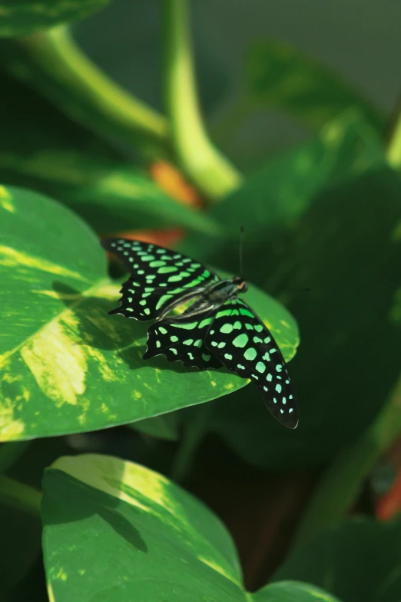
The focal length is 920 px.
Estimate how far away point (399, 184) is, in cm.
30.8
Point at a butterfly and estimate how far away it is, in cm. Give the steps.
Location: (201, 321)
Endpoints: (103, 240), (296, 403)
Size in the image = sqrt((296 - 103)^2 + (403 - 240)^2) = 253 px
True size ≈ 6.5 cm
Distance from the camera = focal length * true size / size in the image = 920 * 6.5 / 253 = 23.6 cm
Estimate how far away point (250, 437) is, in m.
0.34
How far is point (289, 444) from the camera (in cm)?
34.6
